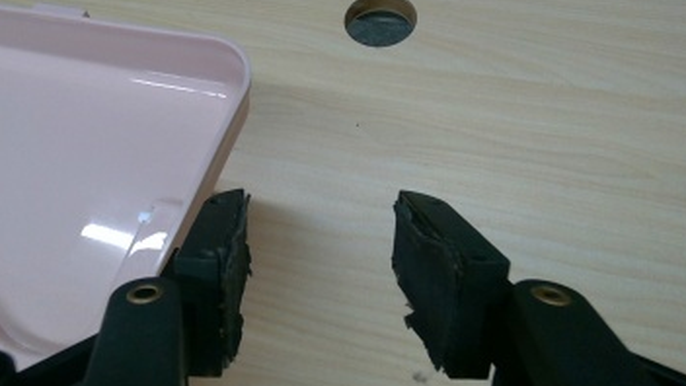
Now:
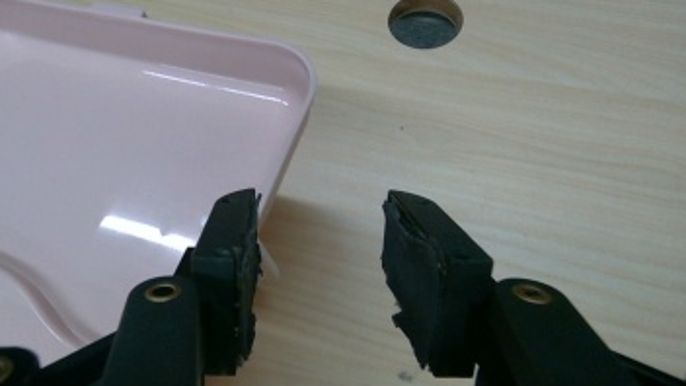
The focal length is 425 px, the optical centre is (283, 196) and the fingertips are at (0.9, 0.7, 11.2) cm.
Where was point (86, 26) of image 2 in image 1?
[29, 27]
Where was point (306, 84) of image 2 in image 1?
[242, 77]
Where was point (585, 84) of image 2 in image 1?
[535, 77]
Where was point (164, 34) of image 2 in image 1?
[106, 33]
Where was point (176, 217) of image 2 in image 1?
[119, 214]
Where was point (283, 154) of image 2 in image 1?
[219, 146]
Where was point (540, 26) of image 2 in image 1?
[491, 22]
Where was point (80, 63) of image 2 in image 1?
[26, 65]
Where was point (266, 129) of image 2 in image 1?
[206, 125]
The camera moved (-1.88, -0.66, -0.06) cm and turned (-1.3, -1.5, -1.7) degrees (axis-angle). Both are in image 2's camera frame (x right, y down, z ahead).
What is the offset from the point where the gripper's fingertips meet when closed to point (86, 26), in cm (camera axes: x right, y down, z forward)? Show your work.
In image 1: (29, 27)
Lens distortion: small
Without the rotation = (29, 27) rotated by (1.3, 1.5, 1.7) degrees = (47, 11)
Disparity in x = 47 - 86 = -39 px
Pixels from centre = 47 - 283 = -236 px
Depth = (focal length × move right - pixels from centre × move ahead) / disparity = (425 × (-1.88) - (-236) × (-0.06)) / (-39) = (-799 - 14.16) / (-39) = -813.16 / (-39) = 20.9 cm
Right of the camera = (x - centre x) × depth / focal length = (86 - 283) × 20.9 / 425 = -9.7 cm
Down from the camera = (y - centre y) × depth / focal length = (26 - 196) × 20.9 / 425 = -8.4 cm
Offset = (right, down, depth) - fingertips = (-9.7, -8.4, 20.9) - (0.9, 0.7, 11.2) = (-10.6, -9.1, 9.7) cm
Between the fingers? no
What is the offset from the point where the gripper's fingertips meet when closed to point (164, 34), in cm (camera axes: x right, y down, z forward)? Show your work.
In image 1: (106, 33)
Lens distortion: small
Without the rotation = (106, 33) rotated by (1.3, 1.5, 1.7) degrees = (122, 19)
Disparity in x = 122 - 164 = -42 px
Pixels from centre = 122 - 283 = -161 px
Depth = (focal length × move right - pixels from centre × move ahead) / disparity = (425 × (-1.88) - (-161) × (-0.06)) / (-42) = (-799 - 9.66) / (-42) = -808.66 / (-42) = 19.3 cm
Right of the camera = (x - centre x) × depth / focal length = (164 - 283) × 19.3 / 425 = -5.4 cm
Down from the camera = (y - centre y) × depth / focal length = (34 - 196) × 19.3 / 425 = -7.4 cm
Offset = (right, down, depth) - fingertips = (-5.4, -7.4, 19.3) - (0.9, 0.7, 11.2) = (-6.3, -8.1, 8.1) cm
Between the fingers? no
